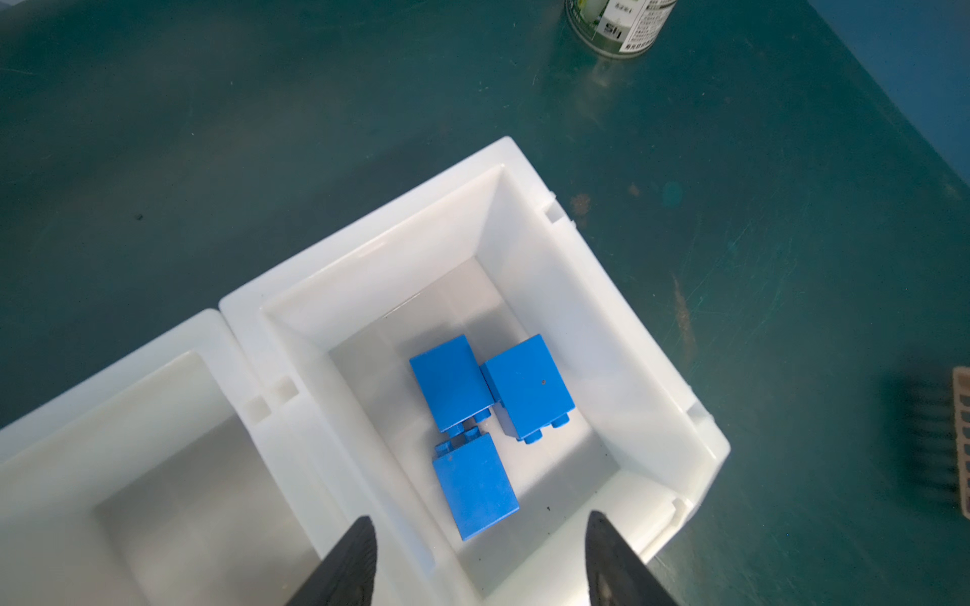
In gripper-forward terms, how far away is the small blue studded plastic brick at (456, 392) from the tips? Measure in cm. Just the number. 7.8
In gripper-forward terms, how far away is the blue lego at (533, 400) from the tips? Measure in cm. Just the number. 6.7
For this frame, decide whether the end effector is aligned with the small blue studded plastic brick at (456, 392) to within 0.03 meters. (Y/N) Y
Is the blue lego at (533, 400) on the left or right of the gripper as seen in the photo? right
